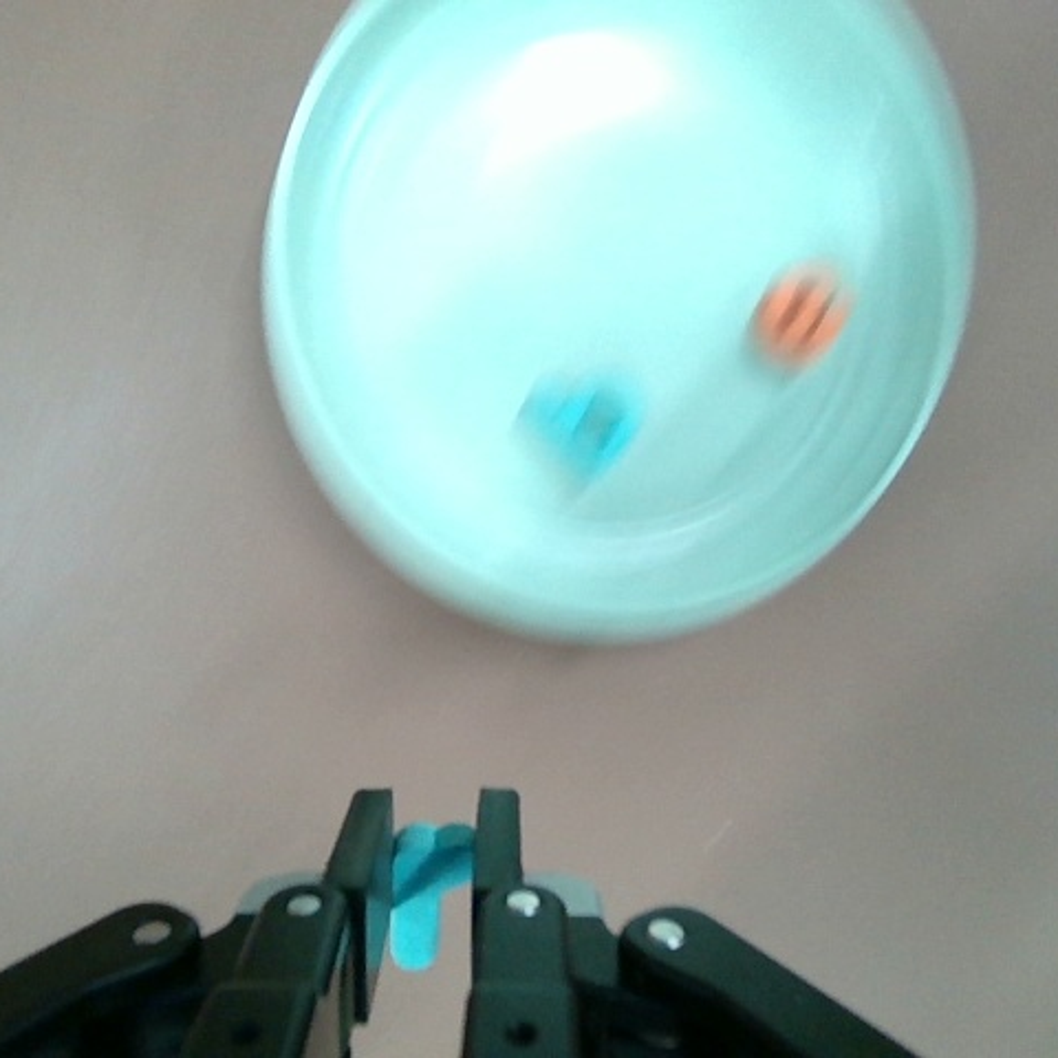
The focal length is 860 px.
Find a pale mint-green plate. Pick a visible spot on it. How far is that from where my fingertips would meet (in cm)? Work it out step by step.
Where the fingertips would meet: pixel (438, 843), depth: about 16.4 cm
Pale mint-green plate: pixel (541, 208), depth: about 24.7 cm
Ahead = object depth - fingertip depth = 24.7 - 16.4 = 8.3 cm
Right of the fingertips: about 2.4 cm
Down from the fingertips: about -15.4 cm
Straight-line distance = sqrt(ahead^2 + right^2 + down^2) = sqrt(8.3^2 + 2.4^2 + (-15.4)^2) = 17.7 cm
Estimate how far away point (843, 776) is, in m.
0.304
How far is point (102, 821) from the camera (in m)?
0.271
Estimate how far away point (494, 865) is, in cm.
13.0
